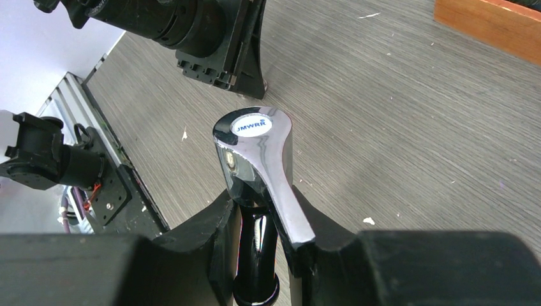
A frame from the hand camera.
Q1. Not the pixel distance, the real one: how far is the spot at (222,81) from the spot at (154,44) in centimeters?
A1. 31.6

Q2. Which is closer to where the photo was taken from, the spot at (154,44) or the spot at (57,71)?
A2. spot at (154,44)

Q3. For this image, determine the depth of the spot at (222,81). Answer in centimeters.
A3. 27.5

